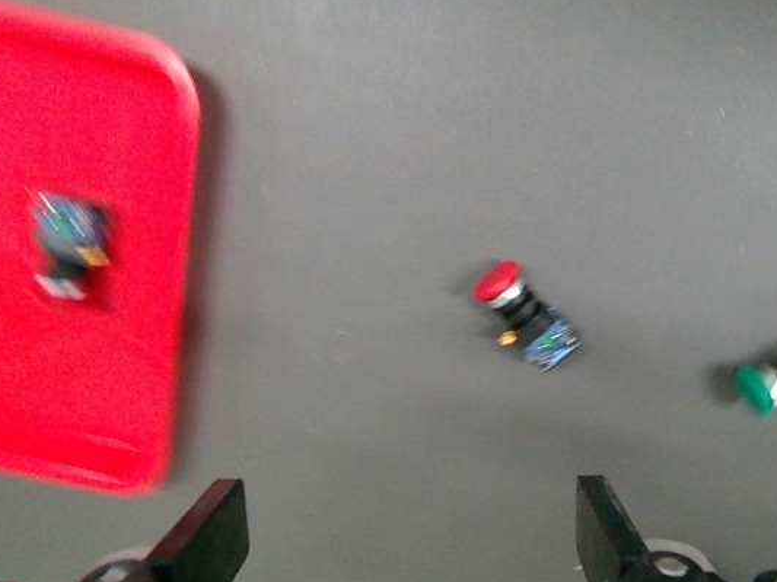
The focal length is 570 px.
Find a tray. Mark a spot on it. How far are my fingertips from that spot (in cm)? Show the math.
Where the fingertips would meet: at (413, 514), depth ≈ 16.4 cm
Tray: at (82, 381), depth ≈ 44.0 cm
Forward = object depth - fingertip depth = 44.0 - 16.4 = 27.6 cm
Right of the fingertips ≈ -27.8 cm
Down from the fingertips ≈ 0.1 cm
Total distance = sqrt(forward^2 + right^2 + down^2) = sqrt(27.6^2 + (-27.8)^2 + 0.1^2) = 39.2 cm
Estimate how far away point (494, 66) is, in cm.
37.6
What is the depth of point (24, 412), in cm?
44.9
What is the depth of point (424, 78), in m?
0.38
